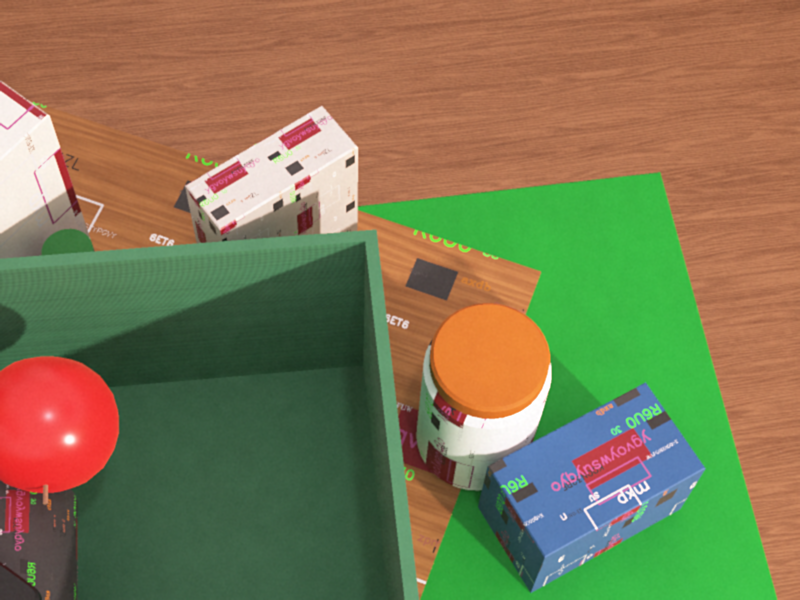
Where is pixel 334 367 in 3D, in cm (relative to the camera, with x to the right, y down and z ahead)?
(-4.4, 4.5, 94.0)

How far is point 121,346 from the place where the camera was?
87.8 cm

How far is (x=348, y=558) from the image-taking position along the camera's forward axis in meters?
0.881

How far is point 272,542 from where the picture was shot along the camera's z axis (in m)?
0.885

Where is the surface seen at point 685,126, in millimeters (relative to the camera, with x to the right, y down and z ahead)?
(438, -266, 2168)

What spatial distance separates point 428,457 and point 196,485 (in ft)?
0.488

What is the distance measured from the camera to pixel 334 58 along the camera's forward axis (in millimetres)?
2208

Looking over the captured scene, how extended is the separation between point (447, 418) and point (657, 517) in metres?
0.167

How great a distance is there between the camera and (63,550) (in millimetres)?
783

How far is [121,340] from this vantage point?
871 mm

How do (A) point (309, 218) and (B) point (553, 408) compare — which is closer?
(A) point (309, 218)

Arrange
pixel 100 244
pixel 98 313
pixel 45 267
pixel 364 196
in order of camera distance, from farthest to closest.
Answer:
1. pixel 364 196
2. pixel 100 244
3. pixel 98 313
4. pixel 45 267

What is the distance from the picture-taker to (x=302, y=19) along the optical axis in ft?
7.353

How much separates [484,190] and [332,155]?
130.2cm

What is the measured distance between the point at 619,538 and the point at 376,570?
153mm

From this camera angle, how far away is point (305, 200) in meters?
0.829

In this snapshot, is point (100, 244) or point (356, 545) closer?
point (356, 545)

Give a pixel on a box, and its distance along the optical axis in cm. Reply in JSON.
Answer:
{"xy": [588, 486], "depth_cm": 83.2}
